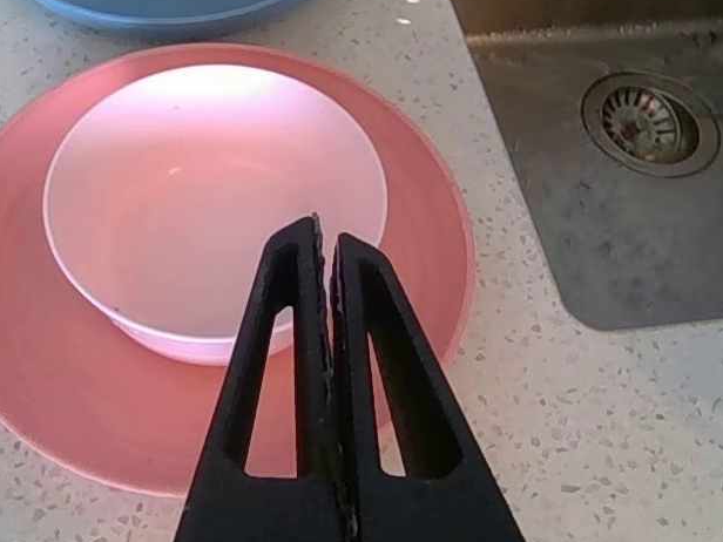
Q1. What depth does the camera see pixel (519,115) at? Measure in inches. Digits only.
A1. 24.7

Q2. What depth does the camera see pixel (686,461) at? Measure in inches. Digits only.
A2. 11.1

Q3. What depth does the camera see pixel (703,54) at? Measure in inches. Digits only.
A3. 27.3

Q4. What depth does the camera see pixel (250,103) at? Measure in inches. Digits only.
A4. 10.8

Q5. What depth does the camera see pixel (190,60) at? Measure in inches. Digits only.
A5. 11.6

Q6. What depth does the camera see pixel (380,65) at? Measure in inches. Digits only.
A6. 14.1

